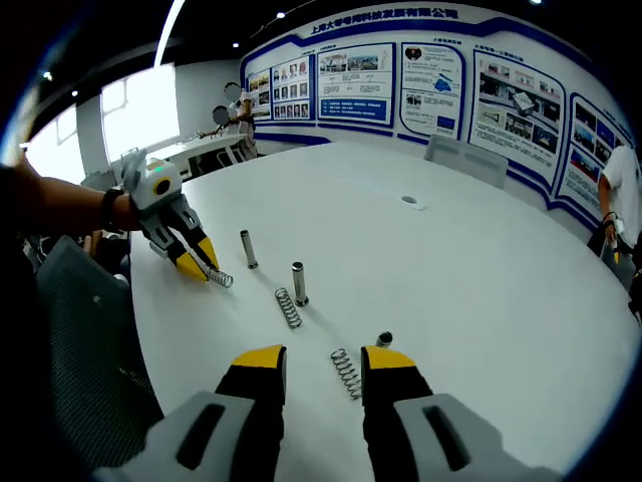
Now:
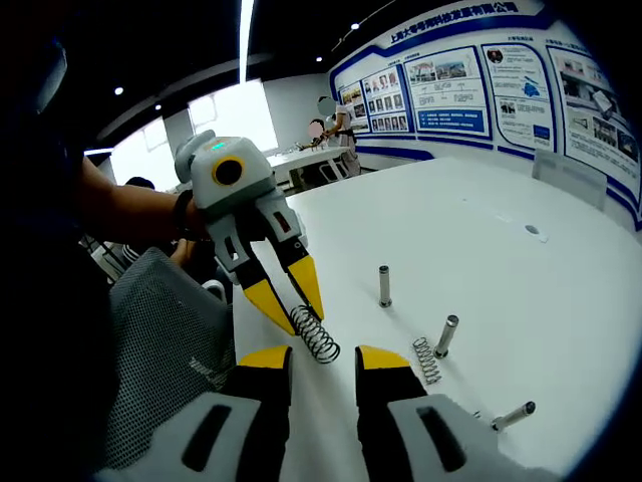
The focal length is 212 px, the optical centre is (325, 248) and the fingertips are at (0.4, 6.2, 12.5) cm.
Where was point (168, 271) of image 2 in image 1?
[82, 262]
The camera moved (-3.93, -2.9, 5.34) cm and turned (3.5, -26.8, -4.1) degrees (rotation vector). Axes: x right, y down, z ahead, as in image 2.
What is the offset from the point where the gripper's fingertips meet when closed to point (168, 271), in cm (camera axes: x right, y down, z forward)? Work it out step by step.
Same point in image 1: (82, 262)
Lens distortion: too large to triangulate
Depth ≈ 23.8 cm
Right of the camera ≈ -22.1 cm
Down from the camera ≈ 3.2 cm
Offset = (right, down, depth) - fingertips = (-22.1, 3.2, 23.8) - (0.4, 6.2, 12.5) = (-22.5, -3.0, 11.3) cm
Between the fingers? no
